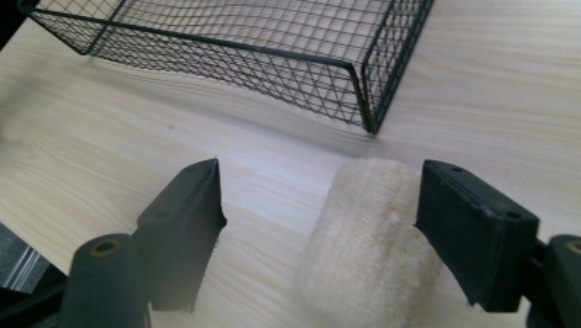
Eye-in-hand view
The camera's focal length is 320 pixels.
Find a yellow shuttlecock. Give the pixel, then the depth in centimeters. not in this picture
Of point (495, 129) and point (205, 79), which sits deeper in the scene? point (205, 79)
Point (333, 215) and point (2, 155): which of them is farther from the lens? point (2, 155)
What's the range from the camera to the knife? not in view
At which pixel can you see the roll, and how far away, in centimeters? (370, 241), 16.4 cm
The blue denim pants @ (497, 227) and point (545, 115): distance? not visible
